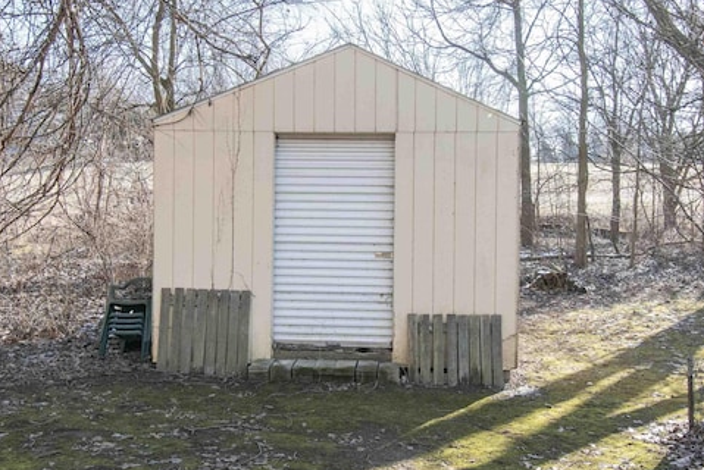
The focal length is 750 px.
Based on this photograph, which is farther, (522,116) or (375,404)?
(522,116)

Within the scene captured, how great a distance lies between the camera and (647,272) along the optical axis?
15.8 m

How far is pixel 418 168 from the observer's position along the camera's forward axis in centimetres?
759

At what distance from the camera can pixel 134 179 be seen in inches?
498

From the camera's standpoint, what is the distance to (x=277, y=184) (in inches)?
308

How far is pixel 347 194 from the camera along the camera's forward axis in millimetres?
7786

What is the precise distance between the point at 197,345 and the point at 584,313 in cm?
693

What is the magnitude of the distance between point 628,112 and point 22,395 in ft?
25.8

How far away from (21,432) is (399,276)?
12.2 ft

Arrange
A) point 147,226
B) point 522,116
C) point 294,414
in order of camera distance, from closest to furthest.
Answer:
point 294,414 < point 147,226 < point 522,116

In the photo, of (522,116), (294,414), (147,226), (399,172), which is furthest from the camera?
(522,116)

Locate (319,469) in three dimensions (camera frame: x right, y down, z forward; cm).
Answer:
(-22, 162, 516)

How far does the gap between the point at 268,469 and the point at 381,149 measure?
374 centimetres

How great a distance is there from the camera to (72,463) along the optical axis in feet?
16.8

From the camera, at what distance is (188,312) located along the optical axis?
7.77 meters

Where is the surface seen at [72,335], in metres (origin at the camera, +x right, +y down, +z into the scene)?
(-3.41, 1.23, 9.13)

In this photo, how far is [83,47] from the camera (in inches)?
227

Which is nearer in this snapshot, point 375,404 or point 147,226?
point 375,404

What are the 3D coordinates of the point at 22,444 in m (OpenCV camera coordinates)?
(-2.43, 1.55, 5.51)

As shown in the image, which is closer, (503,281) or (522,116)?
(503,281)

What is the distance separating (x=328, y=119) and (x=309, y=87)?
1.25ft

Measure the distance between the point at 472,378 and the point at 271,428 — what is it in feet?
7.64

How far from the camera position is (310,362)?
7.56 metres
